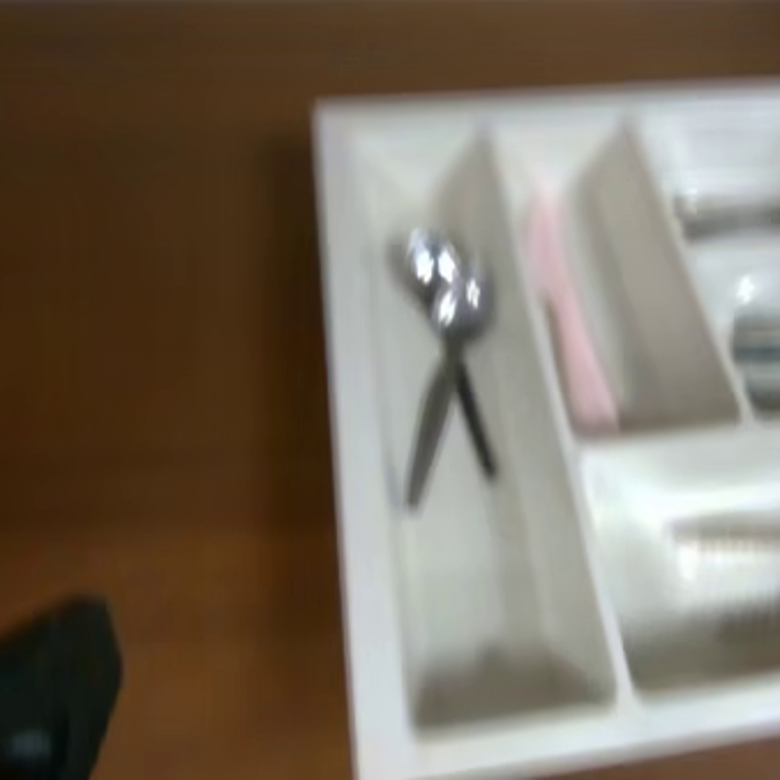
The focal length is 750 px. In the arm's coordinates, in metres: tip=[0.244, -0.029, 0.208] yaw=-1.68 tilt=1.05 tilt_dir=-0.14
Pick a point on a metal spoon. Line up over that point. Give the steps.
Metal spoon: pixel (462, 305)
Spot straight below the gripper: below the picture
Gap right in the picture ≈ 0.005 m
Gap up in the picture ≈ 0.213 m
Picture right, in the arm's axes = (cos(yaw), sin(yaw)) = (cos(-1.68), sin(-1.68)) = (-0.109, -0.994)
Picture up, in the arm's axes = (-sin(yaw), cos(yaw)) = (0.994, -0.109)
Move = gap right × picture right + gap up × picture up = 0.005 × (-0.109, -0.994) + 0.213 × (0.994, -0.109) = (0.211, -0.028) m
New position = tip + move = (0.244, -0.029) + (0.211, -0.028) = (0.455, -0.057) m
Distance to move = √(0.211² + (-0.028)²) = 0.213 m
Lined up to begin with (within 0.02 m)? 0.213 ≥ 0.02, so no
